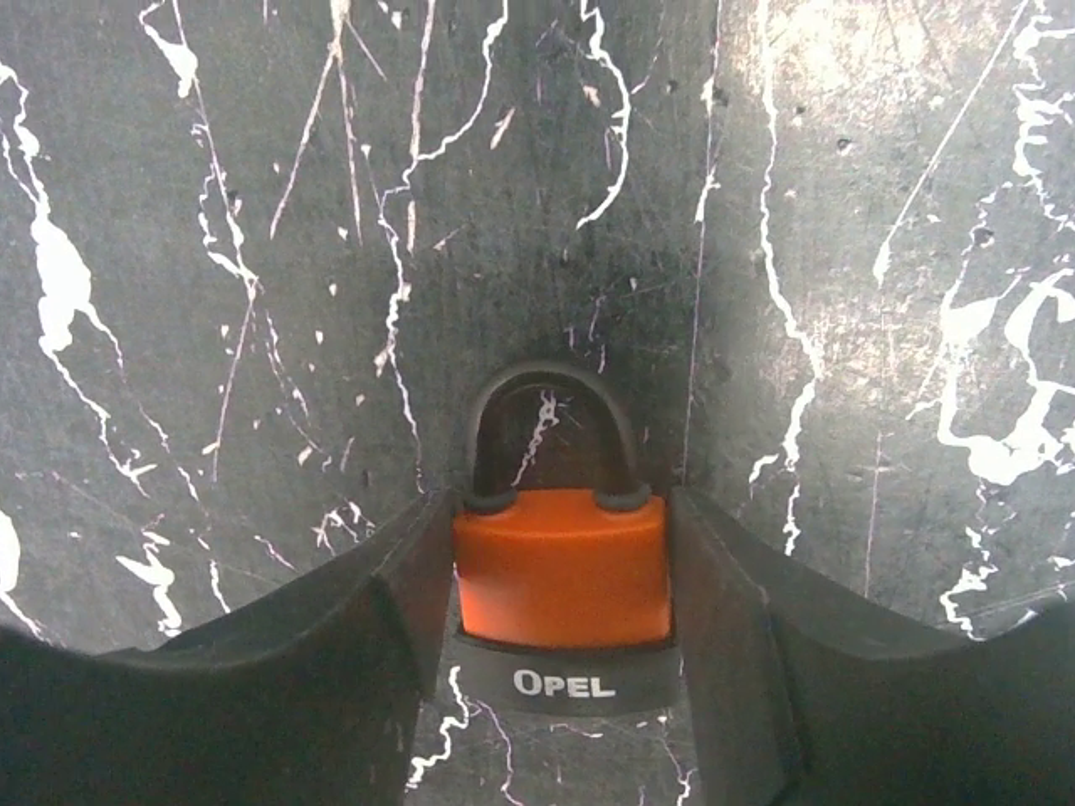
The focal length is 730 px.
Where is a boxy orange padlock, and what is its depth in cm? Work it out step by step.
Position in the image: (568, 654)
Edge pixels: (555, 364), (570, 714)
Apparent size = √((570 - 555)² + (714 - 364)²) = 350 px
Real size ≈ 6.9 cm
Depth = focal length · real size / apparent size = 730 · 6.9 / 350 = 14.4 cm
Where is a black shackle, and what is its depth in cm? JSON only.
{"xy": [622, 494], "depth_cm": 14.3}
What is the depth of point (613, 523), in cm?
13.7
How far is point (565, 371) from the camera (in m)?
0.140
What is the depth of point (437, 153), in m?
0.128
